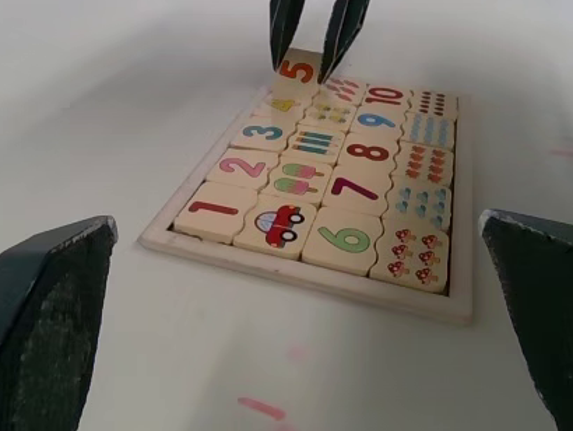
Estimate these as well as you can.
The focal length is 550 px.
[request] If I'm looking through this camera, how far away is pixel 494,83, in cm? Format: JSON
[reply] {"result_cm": 37.9}
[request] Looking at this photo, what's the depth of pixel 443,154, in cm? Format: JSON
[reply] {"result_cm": 28.7}
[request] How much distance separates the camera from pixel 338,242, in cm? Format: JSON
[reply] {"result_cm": 22.4}
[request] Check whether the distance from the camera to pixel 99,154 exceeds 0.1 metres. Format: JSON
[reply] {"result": true}
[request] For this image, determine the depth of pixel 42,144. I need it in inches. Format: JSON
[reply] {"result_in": 11.1}
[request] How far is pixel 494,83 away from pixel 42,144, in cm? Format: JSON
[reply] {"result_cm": 29.4}
